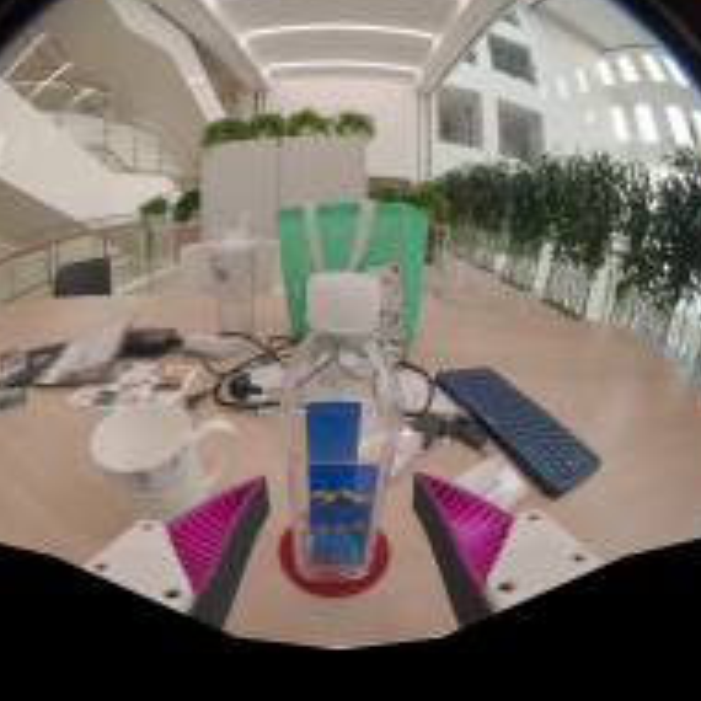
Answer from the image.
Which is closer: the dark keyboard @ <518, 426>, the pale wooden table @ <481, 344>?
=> The dark keyboard
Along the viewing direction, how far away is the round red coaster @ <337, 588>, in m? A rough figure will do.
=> About 0.19 m
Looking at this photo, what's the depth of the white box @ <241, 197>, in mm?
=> About 2645 mm
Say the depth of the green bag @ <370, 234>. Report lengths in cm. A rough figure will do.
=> About 53 cm
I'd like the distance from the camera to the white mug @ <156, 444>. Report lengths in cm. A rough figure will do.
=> About 23 cm
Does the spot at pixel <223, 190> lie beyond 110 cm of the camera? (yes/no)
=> Yes
